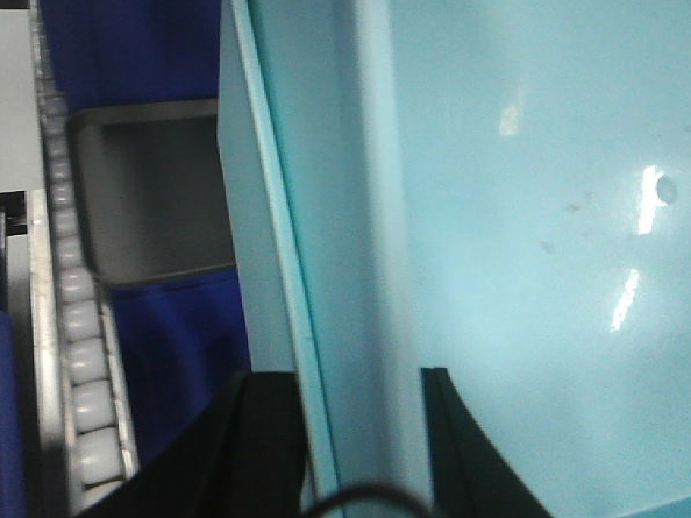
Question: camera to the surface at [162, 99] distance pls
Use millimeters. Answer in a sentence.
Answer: The depth of the surface at [162, 99] is 572 mm.

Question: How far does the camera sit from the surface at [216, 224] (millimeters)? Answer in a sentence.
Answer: The distance from the camera to the surface at [216, 224] is 537 mm.

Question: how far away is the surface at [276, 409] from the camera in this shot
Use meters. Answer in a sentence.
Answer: The estimated depth of the surface at [276, 409] from the camera is 0.097 m.

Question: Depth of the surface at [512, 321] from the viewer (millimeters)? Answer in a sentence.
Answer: In this image, the depth of the surface at [512, 321] is roughly 205 mm.

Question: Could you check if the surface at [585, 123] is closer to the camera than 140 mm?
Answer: no

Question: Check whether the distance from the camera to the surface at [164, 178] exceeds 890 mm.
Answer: no

